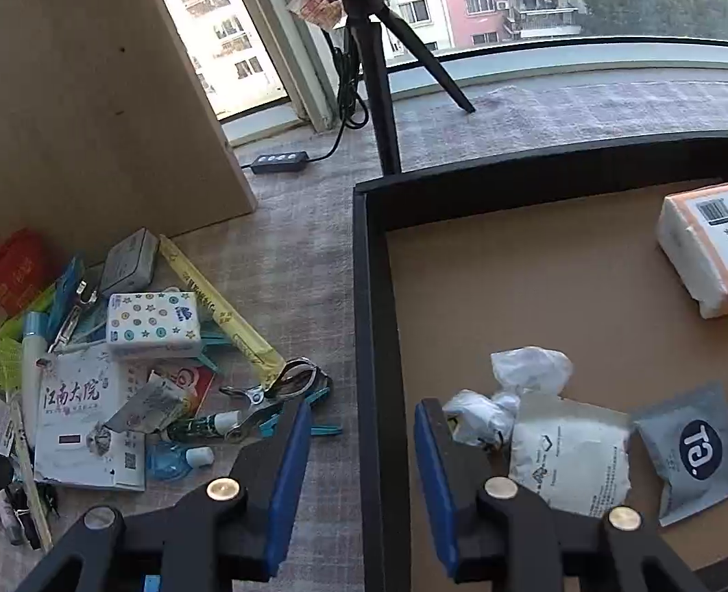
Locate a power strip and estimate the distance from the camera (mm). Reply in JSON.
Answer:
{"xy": [282, 162], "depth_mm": 421}

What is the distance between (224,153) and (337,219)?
124 millimetres

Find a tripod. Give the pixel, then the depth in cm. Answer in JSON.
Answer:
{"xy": [374, 42], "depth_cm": 28.8}

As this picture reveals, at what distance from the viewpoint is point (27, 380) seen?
303 mm

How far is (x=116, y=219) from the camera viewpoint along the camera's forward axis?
40.6 centimetres

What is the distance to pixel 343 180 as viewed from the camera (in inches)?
15.59

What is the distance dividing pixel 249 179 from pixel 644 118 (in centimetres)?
43.5

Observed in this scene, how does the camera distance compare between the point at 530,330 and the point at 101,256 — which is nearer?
the point at 530,330

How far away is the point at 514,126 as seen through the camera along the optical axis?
0.376 m

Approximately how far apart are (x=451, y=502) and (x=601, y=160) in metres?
0.298

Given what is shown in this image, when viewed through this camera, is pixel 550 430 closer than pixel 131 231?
Yes

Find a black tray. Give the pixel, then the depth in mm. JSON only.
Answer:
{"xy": [371, 337], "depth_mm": 239}

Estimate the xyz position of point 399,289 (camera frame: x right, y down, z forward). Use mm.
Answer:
(26, -5, 307)

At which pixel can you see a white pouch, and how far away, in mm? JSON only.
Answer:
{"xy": [569, 453], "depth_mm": 189}

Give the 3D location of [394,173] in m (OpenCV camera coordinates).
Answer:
(0.025, -0.101, 0.338)

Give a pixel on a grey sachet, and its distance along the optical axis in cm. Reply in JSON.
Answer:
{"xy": [693, 453], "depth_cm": 17.6}

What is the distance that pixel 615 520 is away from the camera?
0.064m

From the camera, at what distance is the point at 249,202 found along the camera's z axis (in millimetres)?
400

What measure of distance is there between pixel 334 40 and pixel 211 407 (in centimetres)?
40.0

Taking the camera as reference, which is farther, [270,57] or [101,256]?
[101,256]

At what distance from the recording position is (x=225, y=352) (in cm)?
32.2

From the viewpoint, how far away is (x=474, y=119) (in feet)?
1.308
